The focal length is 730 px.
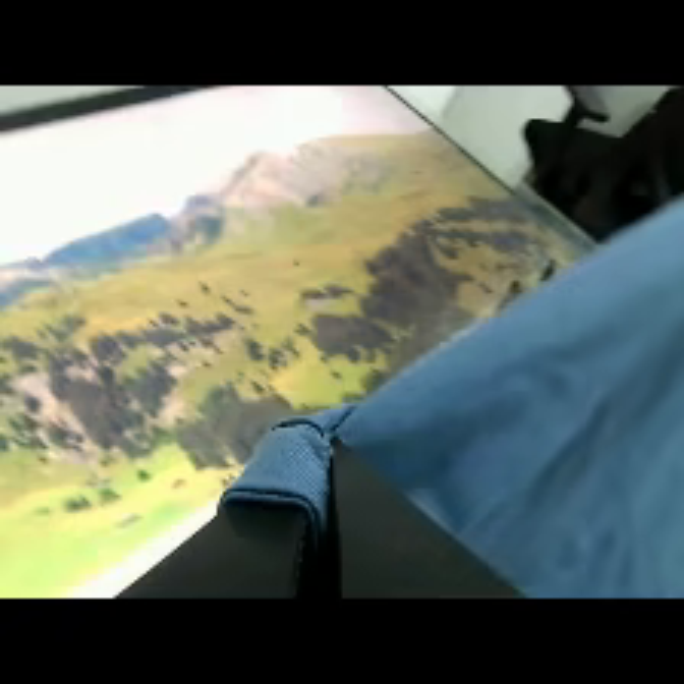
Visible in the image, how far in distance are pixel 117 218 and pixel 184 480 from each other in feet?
1.200

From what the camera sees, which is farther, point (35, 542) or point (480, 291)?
point (480, 291)

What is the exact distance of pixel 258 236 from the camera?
0.962m

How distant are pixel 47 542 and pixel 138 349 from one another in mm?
232

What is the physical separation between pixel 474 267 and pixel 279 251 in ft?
0.988

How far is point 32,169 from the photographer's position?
907 millimetres

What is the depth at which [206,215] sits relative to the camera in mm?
954

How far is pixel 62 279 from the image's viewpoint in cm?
81.5

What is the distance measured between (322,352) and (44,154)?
0.438 metres

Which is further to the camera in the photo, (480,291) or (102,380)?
(480,291)

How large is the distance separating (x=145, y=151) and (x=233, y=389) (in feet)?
1.309

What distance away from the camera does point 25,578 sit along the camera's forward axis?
610 millimetres

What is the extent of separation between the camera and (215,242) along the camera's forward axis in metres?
0.928

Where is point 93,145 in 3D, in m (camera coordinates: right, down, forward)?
(-0.299, -0.277, 0.970)

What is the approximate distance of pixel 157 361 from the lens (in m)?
0.786

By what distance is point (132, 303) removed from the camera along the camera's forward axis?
825 mm

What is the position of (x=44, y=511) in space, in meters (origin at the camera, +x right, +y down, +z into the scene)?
(-0.243, 0.140, 0.648)

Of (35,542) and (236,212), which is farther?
(236,212)

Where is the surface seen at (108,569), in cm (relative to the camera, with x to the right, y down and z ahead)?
(-18.3, 18.8, 63.8)

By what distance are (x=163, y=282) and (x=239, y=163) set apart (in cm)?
27.3

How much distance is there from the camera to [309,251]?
38.41 inches
